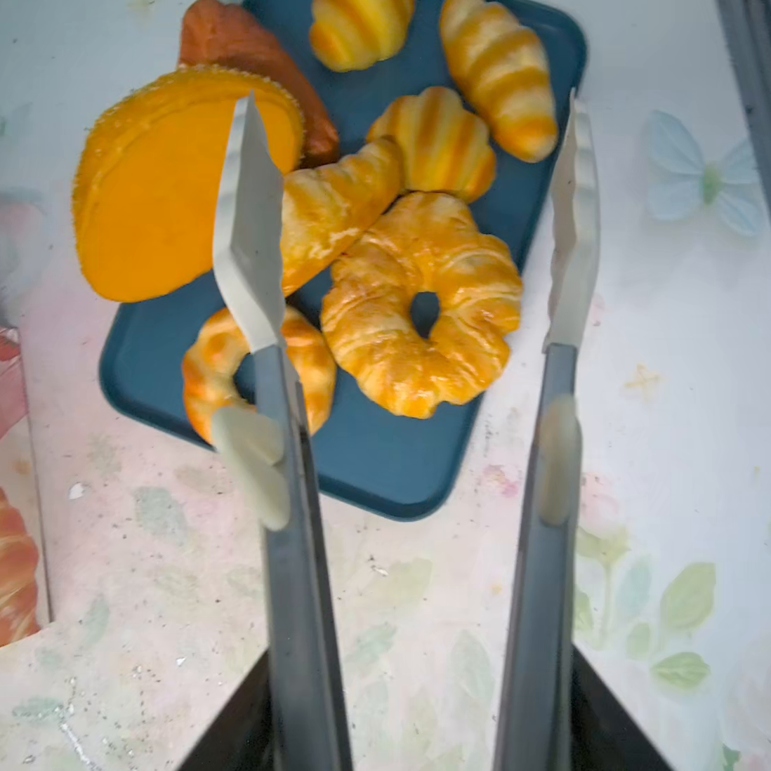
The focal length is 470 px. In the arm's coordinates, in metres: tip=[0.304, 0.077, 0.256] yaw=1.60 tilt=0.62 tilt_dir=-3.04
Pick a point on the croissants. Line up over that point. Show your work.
Croissants: at (340, 203)
Where the gripper would land: (426, 529)
Offset right in the picture ≈ -0.050 m
Offset up in the picture ≈ 0.192 m
Picture right, in the arm's axes = (cos(yaw), sin(yaw)) = (cos(1.60), sin(1.60)) = (-0.029, 1.000)
Picture up, in the arm's axes = (-sin(yaw), cos(yaw)) = (-1.000, -0.029)
Move = offset right × picture right + offset up × picture up = -0.050 × (-0.029, 1.000) + 0.192 × (-1.000, -0.029) = (-0.191, -0.056) m
Goal = tip + move = (0.304, 0.077) + (-0.191, -0.056) = (0.113, 0.021) m
Distance to move = √((-0.191)² + (-0.056)²) = 0.199 m
Lined up before the move (within 0.02 m)? 0.199 ≥ 0.02, so no
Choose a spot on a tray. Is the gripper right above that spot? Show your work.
Tray: at (384, 466)
Where the gripper would land: (426, 529)
Offset right in the picture ≈ -0.029 m
Offset up in the picture ≈ 0.041 m
Picture right, in the arm's axes = (cos(yaw), sin(yaw)) = (cos(1.60), sin(1.60)) = (-0.029, 1.000)
Picture up, in the arm's axes = (-sin(yaw), cos(yaw)) = (-1.000, -0.029)
Move = offset right × picture right + offset up × picture up = -0.029 × (-0.029, 1.000) + 0.041 × (-1.000, -0.029) = (-0.040, -0.030) m
Goal = tip + move = (0.304, 0.077) + (-0.040, -0.030) = (0.264, 0.047) m
Distance to move = √((-0.040)² + (-0.030)²) = 0.050 m
Lined up (within 0.02 m)? 0.050 ≥ 0.02, so no
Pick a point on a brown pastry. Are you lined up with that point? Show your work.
Brown pastry: at (252, 50)
Where the gripper would land: (426, 529)
Offset right in the picture ≈ -0.116 m
Offset up in the picture ≈ 0.305 m
Picture right, in the arm's axes = (cos(yaw), sin(yaw)) = (cos(1.60), sin(1.60)) = (-0.029, 1.000)
Picture up, in the arm's axes = (-sin(yaw), cos(yaw)) = (-1.000, -0.029)
Move = offset right × picture right + offset up × picture up = -0.116 × (-0.029, 1.000) + 0.305 × (-1.000, -0.029) = (-0.302, -0.125) m
Goal = tip + move = (0.304, 0.077) + (-0.302, -0.125) = (0.002, -0.048) m
Distance to move = √((-0.302)² + (-0.125)²) = 0.327 m
Lined up (within 0.02 m)? 0.327 ≥ 0.02, so no
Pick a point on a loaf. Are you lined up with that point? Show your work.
Loaf: at (164, 189)
Where the gripper would land: (426, 529)
Offset right in the picture ≈ -0.158 m
Offset up in the picture ≈ 0.199 m
Picture right, in the arm's axes = (cos(yaw), sin(yaw)) = (cos(1.60), sin(1.60)) = (-0.029, 1.000)
Picture up, in the arm's axes = (-sin(yaw), cos(yaw)) = (-1.000, -0.029)
Move = offset right × picture right + offset up × picture up = -0.158 × (-0.029, 1.000) + 0.199 × (-1.000, -0.029) = (-0.194, -0.164) m
Goal = tip + move = (0.304, 0.077) + (-0.194, -0.164) = (0.110, -0.087) m
Distance to move = √((-0.194)² + (-0.164)²) = 0.254 m
Lined up (within 0.02 m)? 0.254 ≥ 0.02, so no
